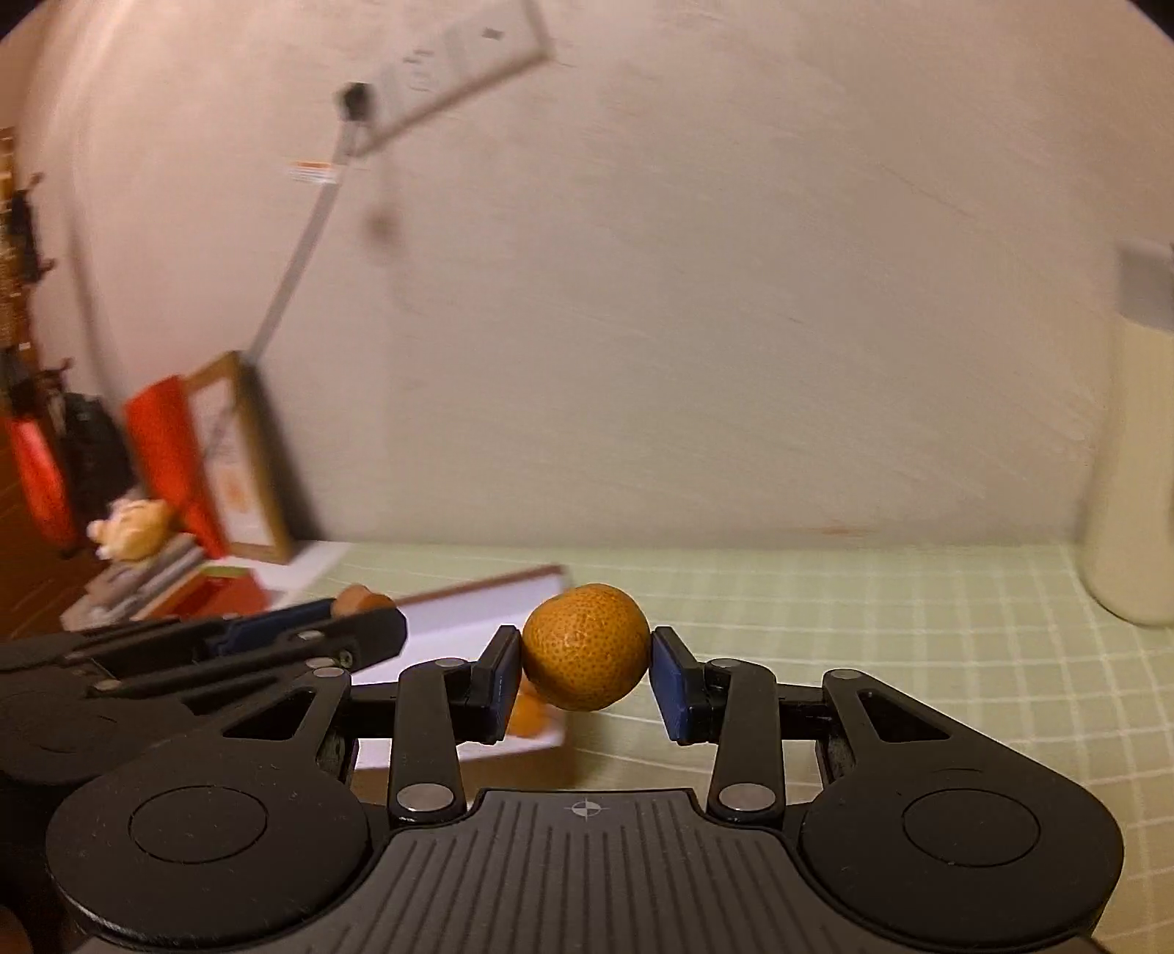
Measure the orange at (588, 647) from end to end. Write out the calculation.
True size ≈ 3.2 cm
Opposite edges: (529, 677), (645, 619)
Size in pixels = √((645 − 529)² + (677 − 619)²) = 130 px
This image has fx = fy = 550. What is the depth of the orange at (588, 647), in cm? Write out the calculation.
Distance = focal length × true size ÷ size in pixels = 550 × 3.2 ÷ 130 = 13.5 cm
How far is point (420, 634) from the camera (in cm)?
50.6
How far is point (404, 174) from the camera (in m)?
0.47
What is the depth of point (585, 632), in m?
0.13
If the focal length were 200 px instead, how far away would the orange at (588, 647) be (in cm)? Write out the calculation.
Distance = focal length × true size ÷ size in pixels = 200 × 3.2 ÷ 130 = 4.9 cm
